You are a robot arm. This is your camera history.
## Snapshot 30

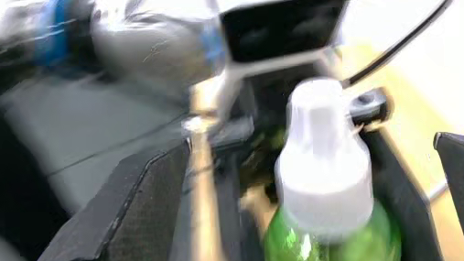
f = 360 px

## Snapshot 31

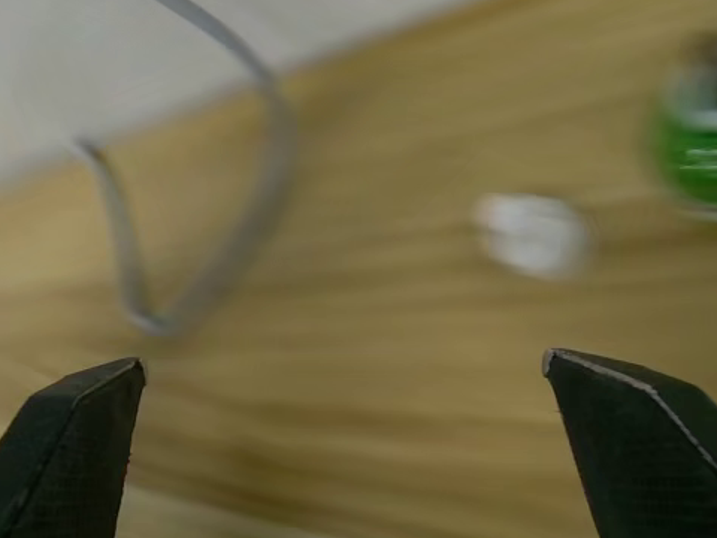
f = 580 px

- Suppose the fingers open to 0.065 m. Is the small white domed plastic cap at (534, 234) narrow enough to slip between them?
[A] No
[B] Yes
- B
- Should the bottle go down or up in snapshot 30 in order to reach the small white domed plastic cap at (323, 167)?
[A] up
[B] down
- A
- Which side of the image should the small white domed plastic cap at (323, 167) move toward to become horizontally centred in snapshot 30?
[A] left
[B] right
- A
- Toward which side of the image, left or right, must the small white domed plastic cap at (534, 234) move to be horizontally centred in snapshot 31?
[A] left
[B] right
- A
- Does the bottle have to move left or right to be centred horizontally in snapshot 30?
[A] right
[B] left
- B
